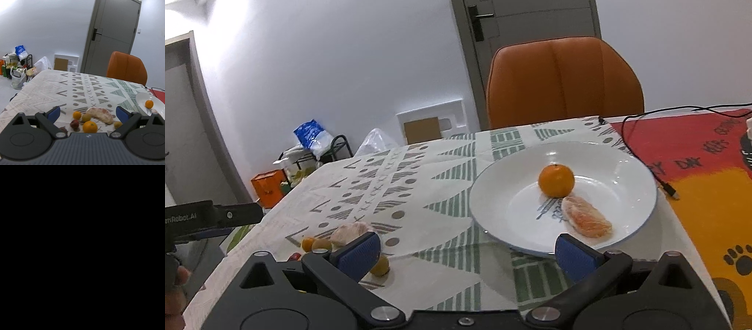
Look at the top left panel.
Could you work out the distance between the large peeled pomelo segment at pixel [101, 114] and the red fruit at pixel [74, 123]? 95 mm.
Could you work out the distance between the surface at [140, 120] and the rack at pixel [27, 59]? 1813 mm.
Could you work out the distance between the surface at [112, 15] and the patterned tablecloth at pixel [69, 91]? 1667 mm.
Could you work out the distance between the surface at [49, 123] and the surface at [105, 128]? 223 mm.
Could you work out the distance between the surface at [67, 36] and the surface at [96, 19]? 603 mm.
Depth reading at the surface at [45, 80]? 426 mm.
